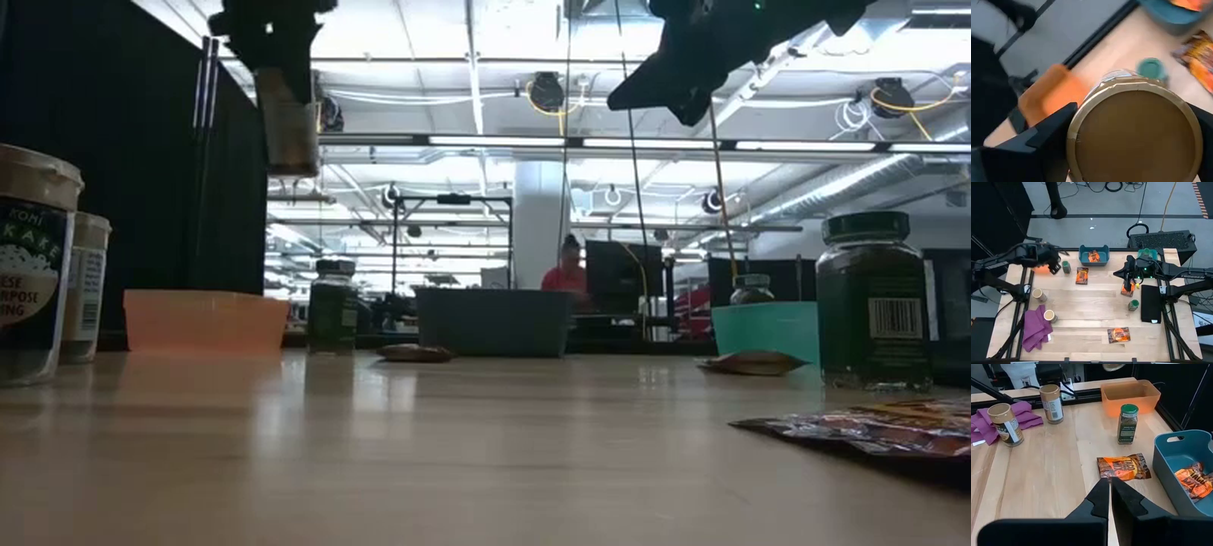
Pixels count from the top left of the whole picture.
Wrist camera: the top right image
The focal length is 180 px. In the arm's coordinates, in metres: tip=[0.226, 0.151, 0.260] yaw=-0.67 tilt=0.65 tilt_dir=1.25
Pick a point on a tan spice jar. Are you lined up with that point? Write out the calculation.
Tan spice jar: at (1134, 128)
Where the gripper would land if lowered straight down: (1126, 113)
Offset right in the picture: about 0.008 m
Offset up in the picture: about -0.009 m
Picture right, in the arm's axes = (cos(yaw), sin(yaw)) = (cos(-0.67), sin(-0.67)) = (0.784, -0.621)
Picture up, in the arm's axes = (-sin(yaw), cos(yaw)) = (0.621, 0.784)
Move = offset right * picture right + offset up * picture up = 0.008 * (0.784, -0.621) + (-0.009) * (0.621, 0.784) = (0.001, -0.012) m
New position = tip + move = (0.226, 0.151) + (0.001, -0.012) = (0.227, 0.139) m
Length of the move = sqrt(0.001^2 + (-0.012)^2) = 0.012 m
Lined up (within 0.02 m)? 0.012 < 0.02, so yes
